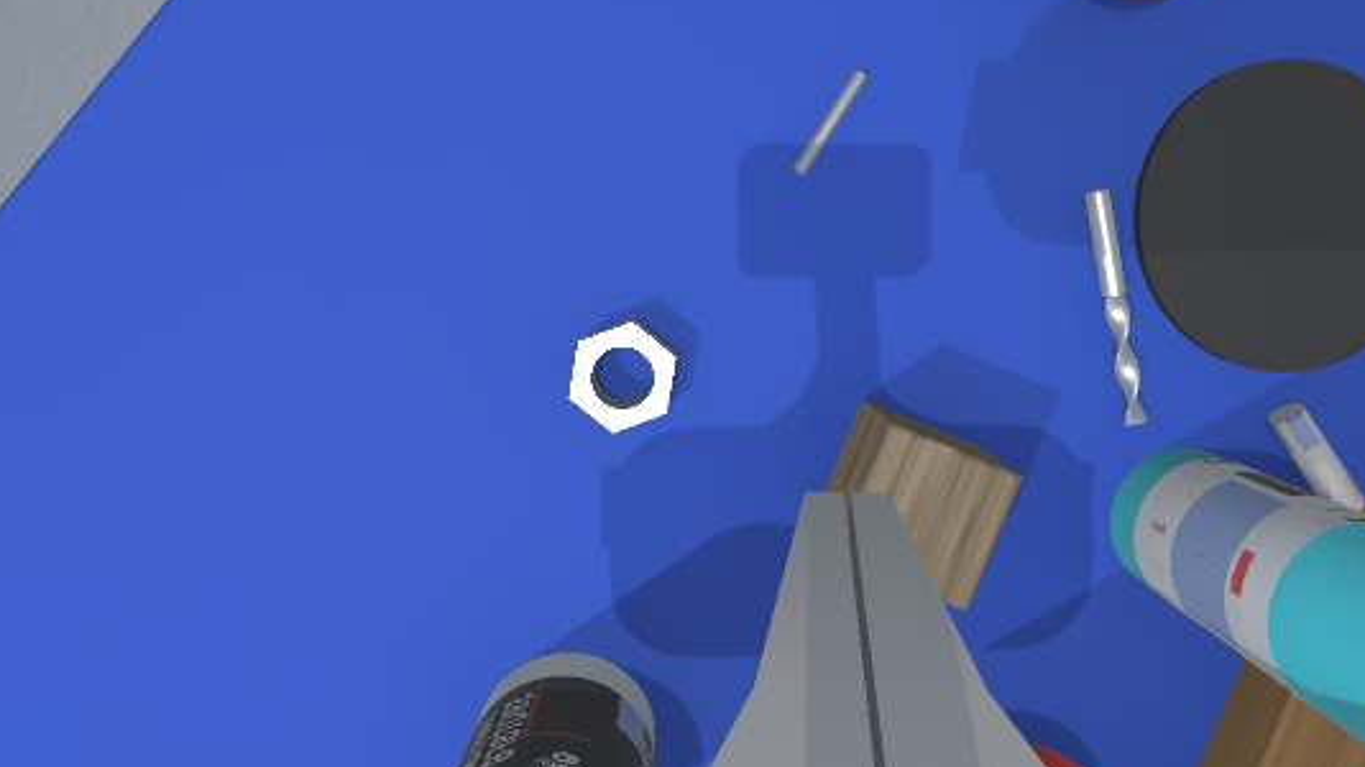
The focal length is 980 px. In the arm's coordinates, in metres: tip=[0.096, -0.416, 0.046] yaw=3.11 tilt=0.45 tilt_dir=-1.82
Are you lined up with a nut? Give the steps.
Nut: at (609, 405)
Where the gripper would land: (760, 370)
Offset right in the image: about -0.041 m
Offset up in the image: about -0.008 m
Image right, in the arm's axes = (cos(yaw), sin(yaw)) = (cos(3.11), sin(3.11)) = (-1.000, 0.032)
Image up, in the arm's axes = (-sin(yaw), cos(yaw)) = (-0.032, -1.000)
Move = offset right * image right + offset up * image up = -0.041 * (-1.000, 0.032) + (-0.008) * (-0.032, -1.000) = (0.041, 0.007) m
Goal = tip + move = (0.096, -0.416) + (0.041, 0.007) = (0.137, -0.409) m
Length of the move = sqrt(0.041^2 + 0.007^2) = 0.042 m
Lined up (within 0.02 m)? 0.042 >= 0.02, so no
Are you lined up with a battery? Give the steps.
Battery: at (1315, 456)
Where the gripper would land: (760, 370)
Offset right in the image: about 0.159 m
Offset up in the image: about -0.024 m
Image right, in the arm's axes = (cos(yaw), sin(yaw)) = (cos(3.11), sin(3.11)) = (-1.000, 0.032)
Image up, in the arm's axes = (-sin(yaw), cos(yaw)) = (-0.032, -1.000)
Move = offset right * image right + offset up * image up = 0.159 * (-1.000, 0.032) + (-0.024) * (-0.032, -1.000) = (-0.158, 0.029) m
Goal = tip + move = (0.096, -0.416) + (-0.158, 0.029) = (-0.062, -0.387) m
Length of the move = sqrt((-0.158)^2 + 0.029^2) = 0.161 m
Lined up (within 0.02 m)? 0.161 >= 0.02, so no
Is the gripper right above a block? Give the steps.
Block: at (931, 494)
Where the gripper would land: (760, 370)
Offset right in the image: about 0.040 m
Offset up in the image: about -0.026 m
Image right, in the arm's axes = (cos(yaw), sin(yaw)) = (cos(3.11), sin(3.11)) = (-1.000, 0.032)
Image up, in the arm's axes = (-sin(yaw), cos(yaw)) = (-0.032, -1.000)
Move = offset right * image right + offset up * image up = 0.040 * (-1.000, 0.032) + (-0.026) * (-0.032, -1.000) = (-0.039, 0.027) m
Goal = tip + move = (0.096, -0.416) + (-0.039, 0.027) = (0.057, -0.389) m
Length of the move = sqrt((-0.039)^2 + 0.027^2) = 0.047 m
Lined up (within 0.02 m)? 0.047 >= 0.02, so no
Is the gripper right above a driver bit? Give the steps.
Driver bit: at (829, 123)
Where the gripper would land: (760, 370)
Offset right in the image: about 0.019 m
Offset up in the image: about 0.069 m
Image right, in the arm's axes = (cos(yaw), sin(yaw)) = (cos(3.11), sin(3.11)) = (-1.000, 0.032)
Image up, in the arm's axes = (-sin(yaw), cos(yaw)) = (-0.032, -1.000)
Move = offset right * image right + offset up * image up = 0.019 * (-1.000, 0.032) + 0.069 * (-0.032, -1.000) = (-0.021, -0.068) m
Goal = tip + move = (0.096, -0.416) + (-0.021, -0.068) = (0.075, -0.484) m
Length of the move = sqrt((-0.021)^2 + (-0.068)^2) = 0.071 m
Lined up (within 0.02 m)? 0.071 >= 0.02, so no
